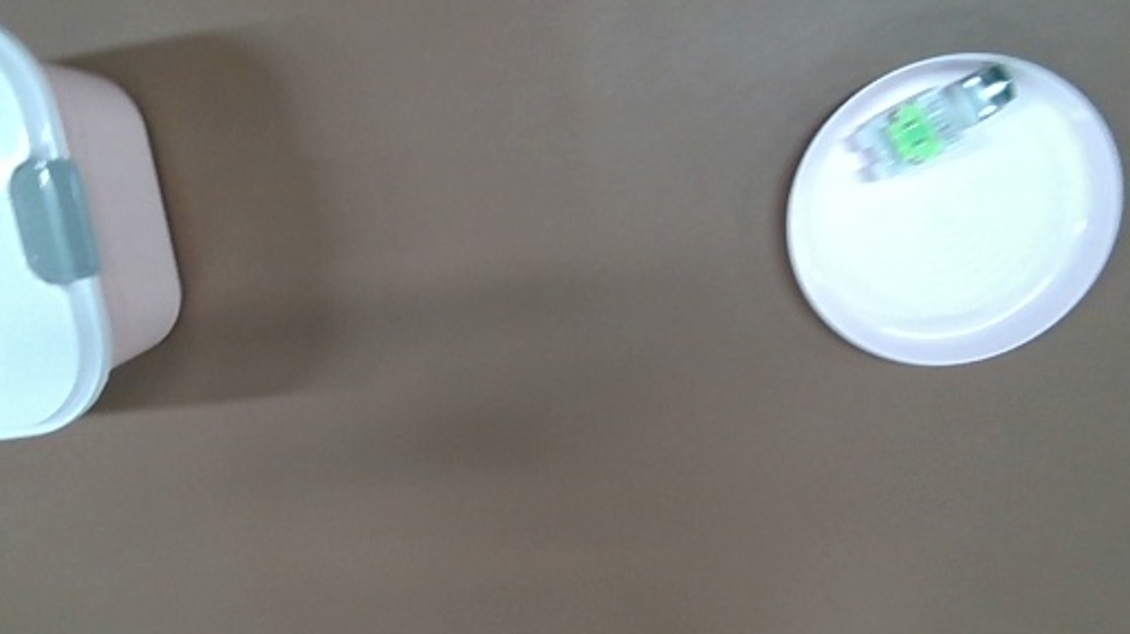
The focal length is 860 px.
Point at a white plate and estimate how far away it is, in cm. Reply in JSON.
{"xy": [939, 265], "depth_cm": 52.7}
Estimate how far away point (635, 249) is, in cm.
56.1
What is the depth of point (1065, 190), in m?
0.503
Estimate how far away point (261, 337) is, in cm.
62.4
